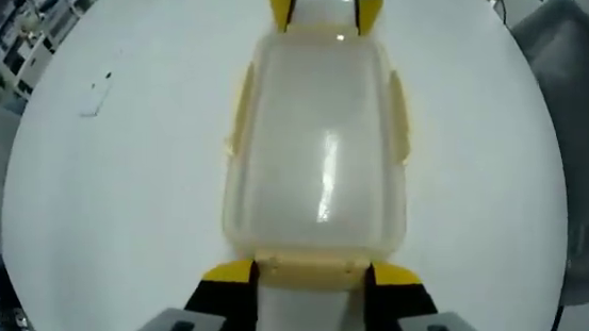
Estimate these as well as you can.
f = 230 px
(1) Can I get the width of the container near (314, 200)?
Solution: Something like 0.111 metres.
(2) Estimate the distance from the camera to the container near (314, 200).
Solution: Close to 0.126 metres.
